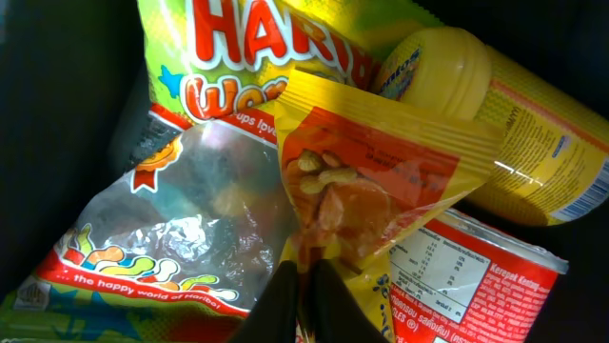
### In image space from the wrist cam, does the gripper go up or down toward the yellow-orange packet at <383, 161>?
up

### the container at <444, 72> relative to the jaws, all three axes please
right 1.9 inches / up 2.3 inches / forward 1.3 inches

### How far ahead, along the approach direction, is the yellow-orange packet at <383, 161> from the gripper fingers?
~0.4 inches

